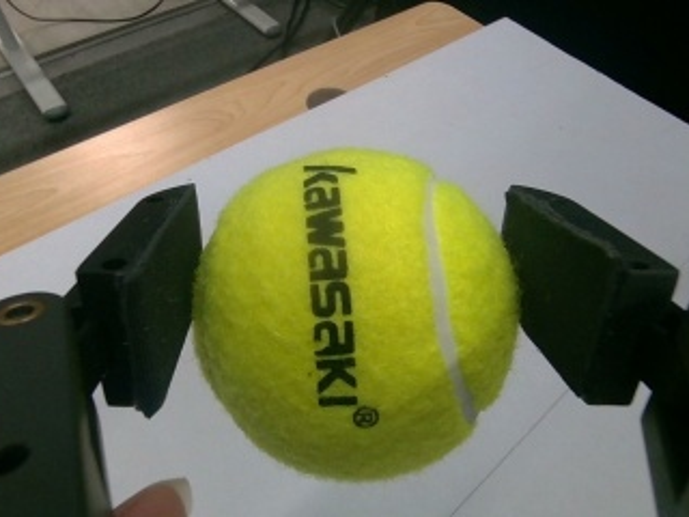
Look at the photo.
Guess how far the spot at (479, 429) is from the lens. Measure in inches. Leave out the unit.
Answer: 10.8
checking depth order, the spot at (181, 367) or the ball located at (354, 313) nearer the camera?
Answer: ball located at (354, 313)
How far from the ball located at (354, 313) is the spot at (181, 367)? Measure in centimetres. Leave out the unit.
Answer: 23.8
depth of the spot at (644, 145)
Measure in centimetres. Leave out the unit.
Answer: 44.5
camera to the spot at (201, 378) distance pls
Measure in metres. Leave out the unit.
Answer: 0.271
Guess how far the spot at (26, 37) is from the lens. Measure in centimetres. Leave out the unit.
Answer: 156.2
